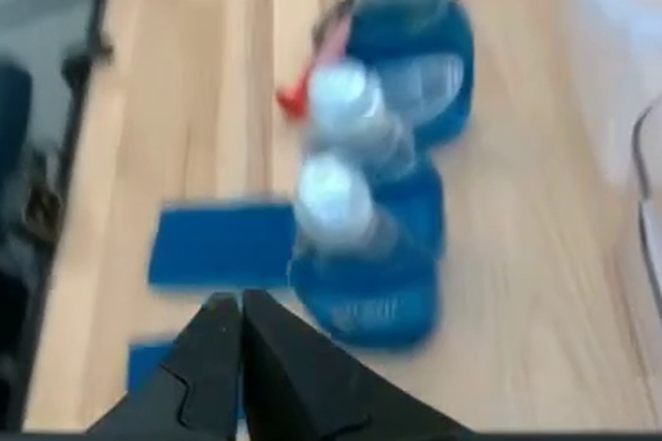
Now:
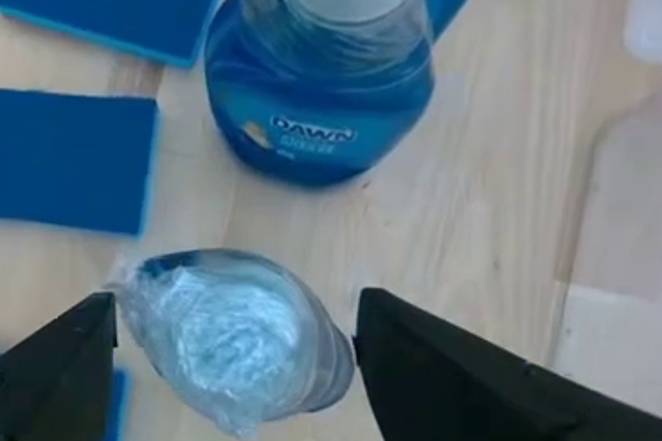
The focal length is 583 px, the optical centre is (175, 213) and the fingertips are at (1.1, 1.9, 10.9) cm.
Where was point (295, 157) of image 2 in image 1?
[375, 327]
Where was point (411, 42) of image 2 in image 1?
[391, 242]
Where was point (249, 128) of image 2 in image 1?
[337, 319]
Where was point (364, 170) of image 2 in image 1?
[433, 326]
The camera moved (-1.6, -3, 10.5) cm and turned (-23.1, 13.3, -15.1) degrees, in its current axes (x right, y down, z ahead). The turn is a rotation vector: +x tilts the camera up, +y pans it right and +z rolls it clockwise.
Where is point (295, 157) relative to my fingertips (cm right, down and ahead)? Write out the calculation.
In image 1: (375, 327)
Lens distortion: small
Corrected for the turn = (375, 327) rotated by (23.1, -13.3, 15.1) degrees = (227, 119)
Disparity in x = 227 - 295 = -68 px
Pixels from centre = 227 - 175 = 52 px
Depth = (focal length · move right - pixels from centre · move ahead) / disparity = (583 · (-1.6) - 52 · 10.5) / (-68) = (-932.8 - 546) / (-68) = -1478.8 / (-68) = 21.7 cm
Right of the camera = (x - centre x) · depth / focal length = (295 - 175) · 21.7 / 583 = 4.5 cm
Down from the camera = (y - centre y) · depth / focal length = (157 - 213) · 21.7 / 583 = -2.1 cm
From the fingertips = (right, down, depth) - fingertips = (4.5, -2.1, 21.7) - (1.1, 1.9, 10.9) = (3.4, -4.0, 10.8) cm
Between the fingers? no
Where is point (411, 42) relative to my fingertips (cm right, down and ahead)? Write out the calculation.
In image 1: (391, 242)
Lens distortion: small
Corrected for the turn = (391, 242) rotated by (23.1, -13.3, 15.1) degrees = (269, 44)
Disparity in x = 269 - 411 = -142 px
Pixels from centre = 269 - 175 = 94 px
Depth = (focal length · move right - pixels from centre · move ahead) / disparity = (583 · (-1.6) - 94 · 10.5) / (-142) = (-932.8 - 987) / (-142) = -1919.8 / (-142) = 13.5 cm
Right of the camera = (x - centre x) · depth / focal length = (411 - 175) · 13.5 / 583 = 5.5 cm
Down from the camera = (y - centre y) · depth / focal length = (42 - 213) · 13.5 / 583 = -4.0 cm
From the fingertips = (right, down, depth) - fingertips = (5.5, -4.0, 13.5) - (1.1, 1.9, 10.9) = (4.4, -5.9, 2.6) cm
Between the fingers? no
